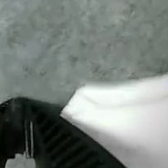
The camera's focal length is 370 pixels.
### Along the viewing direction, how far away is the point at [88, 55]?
The depth is 110mm.

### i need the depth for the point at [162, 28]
That's 108mm.

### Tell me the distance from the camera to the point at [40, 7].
I'd say 101mm.

